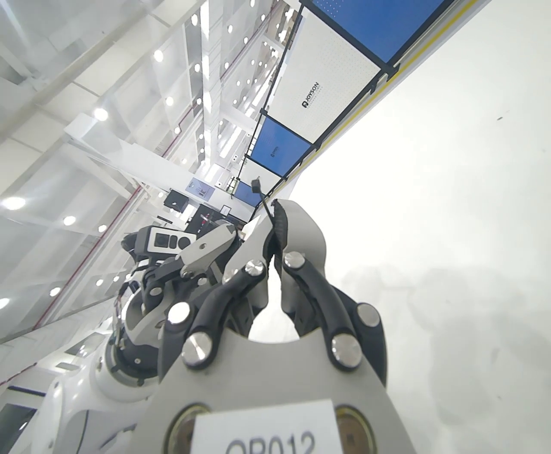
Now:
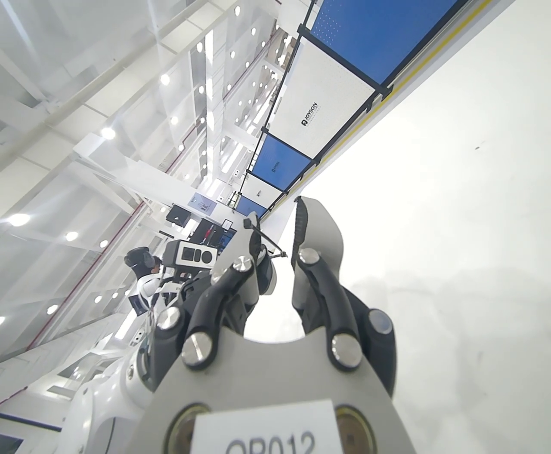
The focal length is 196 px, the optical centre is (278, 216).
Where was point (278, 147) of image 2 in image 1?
[278, 131]
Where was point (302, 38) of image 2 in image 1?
[304, 9]
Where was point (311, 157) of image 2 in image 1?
[312, 142]
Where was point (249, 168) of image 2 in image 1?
[247, 153]
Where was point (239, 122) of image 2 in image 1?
[237, 104]
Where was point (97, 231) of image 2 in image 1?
[94, 215]
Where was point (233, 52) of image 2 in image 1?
[231, 26]
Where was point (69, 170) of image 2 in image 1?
[62, 152]
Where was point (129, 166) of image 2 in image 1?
[124, 149]
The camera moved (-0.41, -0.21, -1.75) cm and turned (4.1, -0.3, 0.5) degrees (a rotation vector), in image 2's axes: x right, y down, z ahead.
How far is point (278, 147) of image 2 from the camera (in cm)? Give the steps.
In image 1: (278, 131)
Lens distortion: small
With the camera's turn undone = (278, 131) rotated by (-4.1, 0.3, -0.5) degrees = (278, 147)
Parallax in x = 278 - 278 = 0 px, too small to triangulate
Depth ≈ 300.9 cm
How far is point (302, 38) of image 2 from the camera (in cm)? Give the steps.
In image 1: (304, 9)
Lens distortion: small
With the camera's turn undone = (304, 9) rotated by (-4.1, 0.3, -0.5) degrees = (302, 36)
Parallax in y = 36 - 38 = -2 px, too small to triangulate
Depth ≈ 185.0 cm
